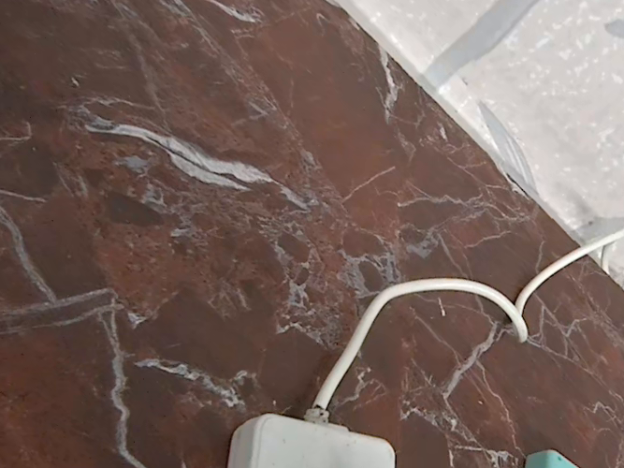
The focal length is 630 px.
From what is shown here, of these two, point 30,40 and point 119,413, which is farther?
point 30,40

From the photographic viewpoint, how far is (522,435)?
0.413 meters

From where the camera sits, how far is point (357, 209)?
0.411m

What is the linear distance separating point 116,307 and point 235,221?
0.079 meters

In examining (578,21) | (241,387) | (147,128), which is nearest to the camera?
(241,387)

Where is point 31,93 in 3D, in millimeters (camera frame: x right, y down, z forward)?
(-129, -62, 325)

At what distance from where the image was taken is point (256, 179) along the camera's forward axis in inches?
14.81

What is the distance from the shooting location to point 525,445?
1.349ft

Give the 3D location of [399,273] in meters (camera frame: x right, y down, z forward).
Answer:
(0.059, 0.025, 0.409)

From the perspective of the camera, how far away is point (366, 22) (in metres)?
0.492

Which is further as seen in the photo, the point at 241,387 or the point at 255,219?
the point at 255,219

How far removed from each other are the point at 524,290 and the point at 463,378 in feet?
0.332

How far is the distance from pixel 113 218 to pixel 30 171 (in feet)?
0.128

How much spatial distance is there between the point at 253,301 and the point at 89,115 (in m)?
0.118

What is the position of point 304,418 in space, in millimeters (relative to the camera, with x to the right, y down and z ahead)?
(-2, 88, 324)

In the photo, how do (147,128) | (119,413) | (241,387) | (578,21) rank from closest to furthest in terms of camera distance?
(119,413)
(241,387)
(147,128)
(578,21)

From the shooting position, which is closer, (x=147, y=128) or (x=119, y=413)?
(x=119, y=413)

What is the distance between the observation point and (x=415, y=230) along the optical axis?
1.418 ft

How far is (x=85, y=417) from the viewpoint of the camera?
0.921ft

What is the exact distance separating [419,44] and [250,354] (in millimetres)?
300

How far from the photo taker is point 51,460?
269 mm

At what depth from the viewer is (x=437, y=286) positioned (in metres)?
0.409
